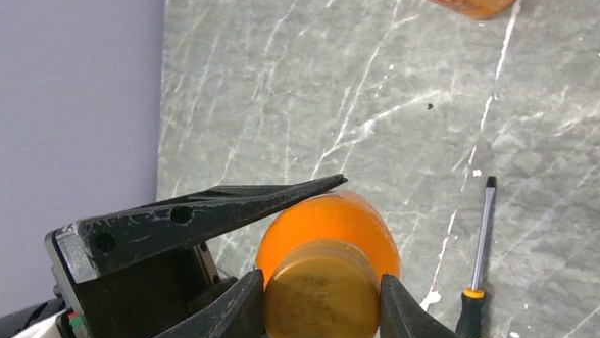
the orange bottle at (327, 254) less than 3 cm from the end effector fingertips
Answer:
yep
